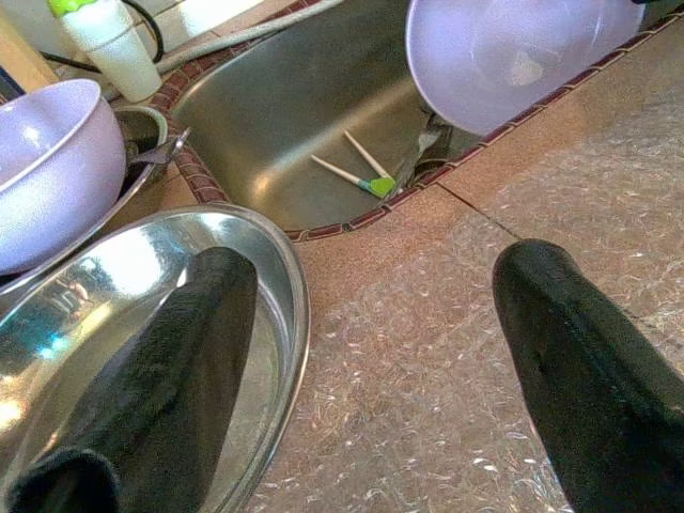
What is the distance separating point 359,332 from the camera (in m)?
0.17

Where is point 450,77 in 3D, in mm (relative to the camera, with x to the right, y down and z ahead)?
(85, -142, 339)

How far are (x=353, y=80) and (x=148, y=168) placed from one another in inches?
13.25

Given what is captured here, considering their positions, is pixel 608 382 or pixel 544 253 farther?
pixel 544 253

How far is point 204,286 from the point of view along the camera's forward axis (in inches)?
3.21

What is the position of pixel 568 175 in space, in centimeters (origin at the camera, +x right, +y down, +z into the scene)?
(9.7, -3.5, 18.4)

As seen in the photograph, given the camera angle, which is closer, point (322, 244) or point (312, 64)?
point (322, 244)

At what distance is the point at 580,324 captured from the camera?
0.07m

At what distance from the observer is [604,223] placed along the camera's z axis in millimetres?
162

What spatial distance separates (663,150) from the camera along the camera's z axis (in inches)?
6.95

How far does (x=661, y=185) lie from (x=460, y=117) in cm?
19.2

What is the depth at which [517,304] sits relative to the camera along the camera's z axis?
89 millimetres

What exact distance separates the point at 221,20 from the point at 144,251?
0.39m

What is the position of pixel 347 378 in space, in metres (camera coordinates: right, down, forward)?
(0.002, 0.044, 0.155)

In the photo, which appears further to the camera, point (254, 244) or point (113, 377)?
point (254, 244)

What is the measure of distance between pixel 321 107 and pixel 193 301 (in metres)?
0.47

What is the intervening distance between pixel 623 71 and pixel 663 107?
0.121 ft

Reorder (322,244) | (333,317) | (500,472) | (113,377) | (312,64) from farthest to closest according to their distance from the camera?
(312,64) → (322,244) → (333,317) → (500,472) → (113,377)

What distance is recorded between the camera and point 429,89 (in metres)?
0.34

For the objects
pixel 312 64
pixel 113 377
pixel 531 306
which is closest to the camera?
pixel 113 377

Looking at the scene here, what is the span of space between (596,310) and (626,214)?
0.380 feet

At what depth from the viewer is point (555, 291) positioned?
7.8 centimetres

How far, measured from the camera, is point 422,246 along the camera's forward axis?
7.24 inches
